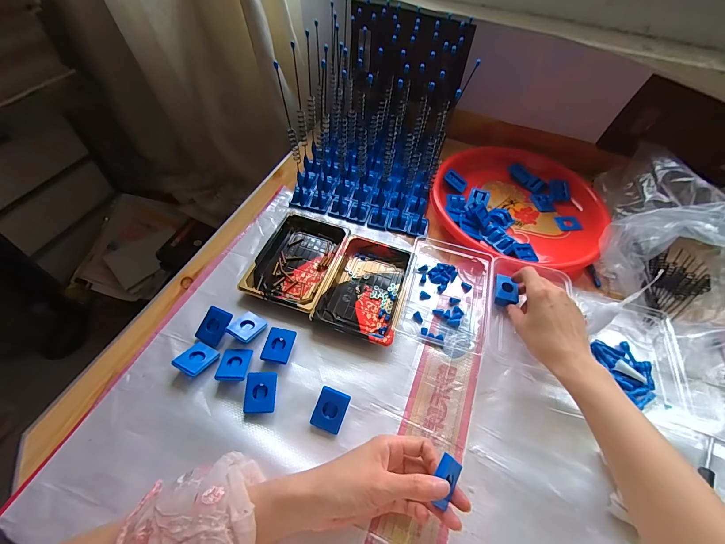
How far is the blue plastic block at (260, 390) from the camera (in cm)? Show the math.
Opposite edges: (260, 372), (260, 414)
True span ≈ 4.8 cm
Span in pixels = 414 − 372 = 42 px
Focal length ≈ 330 px
Distance = focal length × true span / span in pixels = 330 × 4.8 / 42 = 37.7 cm
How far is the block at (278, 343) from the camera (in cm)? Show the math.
Opposite edges: (284, 328), (272, 362)
True span ≈ 4.5 cm
Span in pixels = √((284 − 272)² + (362 − 328)²) = 36 px
Distance = focal length × true span / span in pixels = 330 × 4.5 / 36 = 41.2 cm
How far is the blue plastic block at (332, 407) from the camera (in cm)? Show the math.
Opposite edges: (338, 390), (322, 430)
True span ≈ 4.8 cm
Span in pixels = √((338 − 322)² + (430 − 390)²) = 43 px
Distance = focal length × true span / span in pixels = 330 × 4.8 / 43 = 36.8 cm
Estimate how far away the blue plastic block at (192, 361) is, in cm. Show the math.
Opposite edges: (180, 371), (210, 347)
True span ≈ 4.5 cm
Span in pixels = √((210 − 180)² + (371 − 347)²) = 38 px
Distance = focal length × true span / span in pixels = 330 × 4.5 / 38 = 39.1 cm
